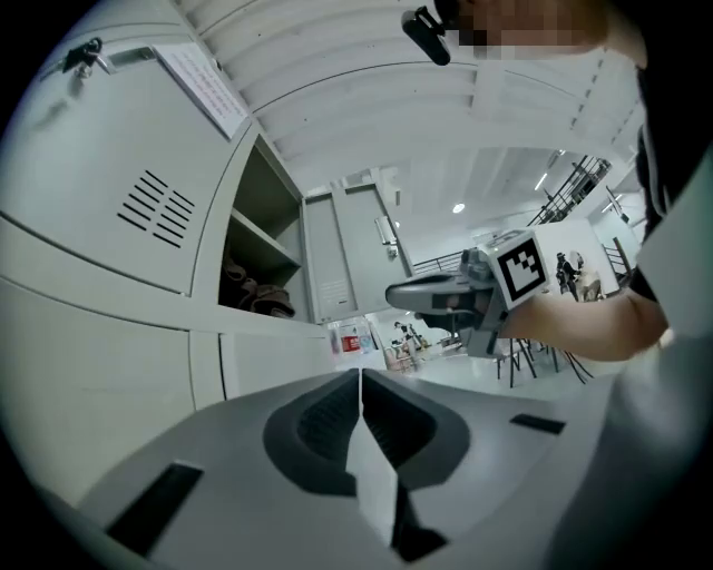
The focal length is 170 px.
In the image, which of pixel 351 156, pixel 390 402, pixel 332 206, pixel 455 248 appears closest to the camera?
pixel 390 402

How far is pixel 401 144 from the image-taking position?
1.11 metres

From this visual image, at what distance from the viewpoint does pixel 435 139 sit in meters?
1.09

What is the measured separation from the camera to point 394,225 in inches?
17.53

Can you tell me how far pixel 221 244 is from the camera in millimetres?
164

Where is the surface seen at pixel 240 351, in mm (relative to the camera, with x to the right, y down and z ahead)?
(-126, 71, 153)

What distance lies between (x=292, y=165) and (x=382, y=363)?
63.22 inches

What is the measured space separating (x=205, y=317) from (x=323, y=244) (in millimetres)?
359

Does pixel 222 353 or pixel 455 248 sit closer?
pixel 222 353

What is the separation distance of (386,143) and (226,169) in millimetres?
1421

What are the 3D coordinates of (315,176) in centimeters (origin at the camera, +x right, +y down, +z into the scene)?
(-33.6, -89.1, 121.0)

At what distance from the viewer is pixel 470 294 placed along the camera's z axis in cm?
16.6

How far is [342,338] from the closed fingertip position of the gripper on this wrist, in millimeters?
495

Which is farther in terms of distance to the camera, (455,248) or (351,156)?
(455,248)

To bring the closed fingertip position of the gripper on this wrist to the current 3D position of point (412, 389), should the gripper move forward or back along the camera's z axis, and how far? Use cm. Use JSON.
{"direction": "back", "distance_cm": 3.3}

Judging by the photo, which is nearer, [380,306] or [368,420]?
[368,420]

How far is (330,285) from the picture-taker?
40.8 centimetres

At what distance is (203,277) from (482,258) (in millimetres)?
300

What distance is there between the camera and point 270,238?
36.2 cm

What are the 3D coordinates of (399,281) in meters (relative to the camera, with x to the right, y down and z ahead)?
(0.103, -0.011, 0.403)

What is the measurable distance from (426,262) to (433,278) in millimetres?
5973

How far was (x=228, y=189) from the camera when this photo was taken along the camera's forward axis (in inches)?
7.36

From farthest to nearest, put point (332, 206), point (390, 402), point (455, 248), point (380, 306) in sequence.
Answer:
1. point (455, 248)
2. point (332, 206)
3. point (380, 306)
4. point (390, 402)

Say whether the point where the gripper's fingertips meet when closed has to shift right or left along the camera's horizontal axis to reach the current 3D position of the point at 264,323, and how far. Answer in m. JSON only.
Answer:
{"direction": "left", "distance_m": 0.131}

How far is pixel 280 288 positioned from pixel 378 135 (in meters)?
1.49

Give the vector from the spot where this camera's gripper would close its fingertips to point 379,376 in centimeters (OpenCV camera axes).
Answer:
(0.6, 0.4, -1.1)

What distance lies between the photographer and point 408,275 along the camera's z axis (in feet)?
1.33
